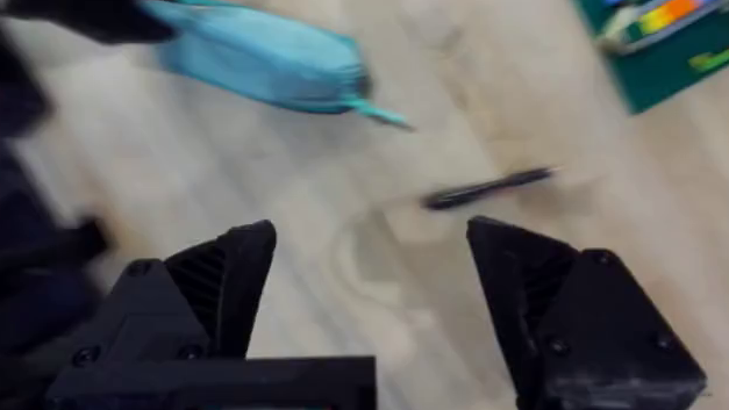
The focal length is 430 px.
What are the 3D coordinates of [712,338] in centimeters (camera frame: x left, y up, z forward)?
(-35.7, -13.7, 43.4)

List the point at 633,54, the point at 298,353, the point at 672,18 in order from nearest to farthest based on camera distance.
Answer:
the point at 672,18 < the point at 633,54 < the point at 298,353

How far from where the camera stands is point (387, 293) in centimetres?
46.9

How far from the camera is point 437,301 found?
0.464 m

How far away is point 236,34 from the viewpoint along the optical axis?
372mm

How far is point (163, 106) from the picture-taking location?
1.578ft

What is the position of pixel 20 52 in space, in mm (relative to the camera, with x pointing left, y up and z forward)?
(401, 178, 497)

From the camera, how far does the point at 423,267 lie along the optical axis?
18.17 inches

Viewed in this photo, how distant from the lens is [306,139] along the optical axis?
46.4 centimetres

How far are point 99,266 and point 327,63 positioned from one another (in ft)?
1.205

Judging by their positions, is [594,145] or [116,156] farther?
[116,156]

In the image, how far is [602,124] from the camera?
0.424 metres

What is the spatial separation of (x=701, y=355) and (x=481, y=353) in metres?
0.222

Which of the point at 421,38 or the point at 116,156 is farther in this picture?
the point at 116,156

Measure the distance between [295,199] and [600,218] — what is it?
1.052ft

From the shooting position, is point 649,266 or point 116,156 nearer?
point 649,266

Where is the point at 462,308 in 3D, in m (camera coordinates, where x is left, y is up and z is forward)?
(-0.106, -0.112, 0.461)

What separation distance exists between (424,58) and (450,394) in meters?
0.365

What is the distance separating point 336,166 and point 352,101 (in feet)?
0.273

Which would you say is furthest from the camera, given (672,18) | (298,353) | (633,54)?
(298,353)

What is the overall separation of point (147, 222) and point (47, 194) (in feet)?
0.426

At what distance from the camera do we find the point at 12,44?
495mm

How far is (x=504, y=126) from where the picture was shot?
17.18 inches
